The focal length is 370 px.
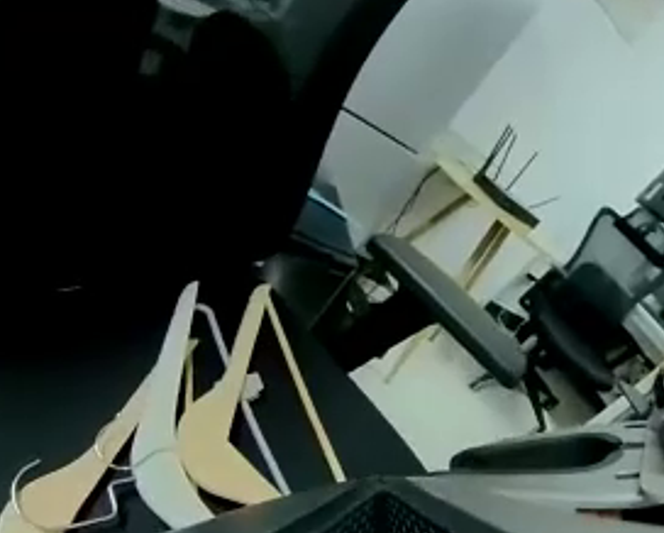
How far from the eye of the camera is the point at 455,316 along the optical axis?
1.300 ft

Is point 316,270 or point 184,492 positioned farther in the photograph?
point 316,270

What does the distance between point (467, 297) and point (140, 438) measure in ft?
1.289

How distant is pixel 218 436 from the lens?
32.0 centimetres

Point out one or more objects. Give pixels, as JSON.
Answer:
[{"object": "hangers", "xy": [196, 429]}]

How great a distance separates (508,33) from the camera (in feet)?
2.927

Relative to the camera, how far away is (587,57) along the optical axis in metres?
1.172

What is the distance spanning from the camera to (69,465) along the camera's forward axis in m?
0.245

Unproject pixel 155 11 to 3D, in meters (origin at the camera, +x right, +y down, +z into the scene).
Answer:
(-0.149, -0.207, 0.262)

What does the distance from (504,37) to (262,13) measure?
888 mm

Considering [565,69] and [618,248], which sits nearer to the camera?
[565,69]

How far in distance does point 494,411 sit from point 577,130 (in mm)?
1324

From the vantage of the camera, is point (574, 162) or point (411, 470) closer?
point (411, 470)

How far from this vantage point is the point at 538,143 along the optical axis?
4.559 ft

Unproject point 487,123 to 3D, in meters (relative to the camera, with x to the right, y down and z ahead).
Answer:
(0.606, -0.583, 1.347)

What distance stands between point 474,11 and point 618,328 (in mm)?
1671

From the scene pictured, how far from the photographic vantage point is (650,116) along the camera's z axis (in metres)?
1.298

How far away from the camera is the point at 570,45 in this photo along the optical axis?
3.775 ft
